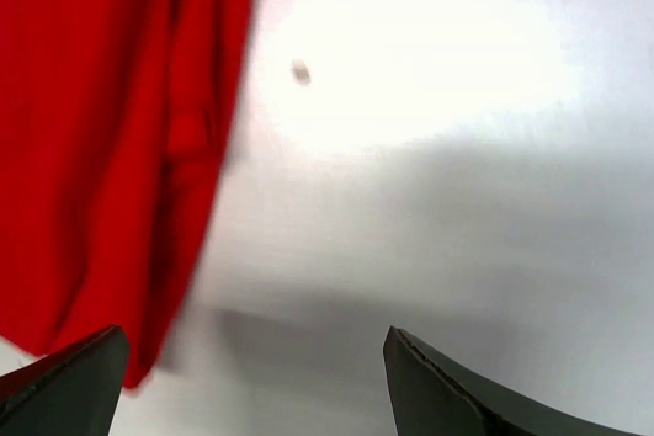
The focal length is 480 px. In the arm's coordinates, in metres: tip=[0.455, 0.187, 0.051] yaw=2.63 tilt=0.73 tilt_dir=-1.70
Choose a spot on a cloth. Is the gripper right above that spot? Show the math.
Cloth: at (57, 113)
Going straight down, the gripper lands at: (289, 310)
Error right in the image: about -0.068 m
Error up in the image: about 0.070 m
Image right, in the arm's axes = (cos(yaw), sin(yaw)) = (cos(2.63), sin(2.63)) = (-0.872, 0.490)
Image up, in the arm's axes = (-sin(yaw), cos(yaw)) = (-0.490, -0.872)
Move = error right * image right + error up * image up = -0.068 * (-0.872, 0.490) + 0.070 * (-0.490, -0.872) = (0.025, -0.094) m
Goal = tip + move = (0.455, 0.187) + (0.025, -0.094) = (0.480, 0.093) m
Length of the move = sqrt(0.025^2 + (-0.094)^2) = 0.097 m
Lined up (within 0.02 m)? 0.097 >= 0.02, so no
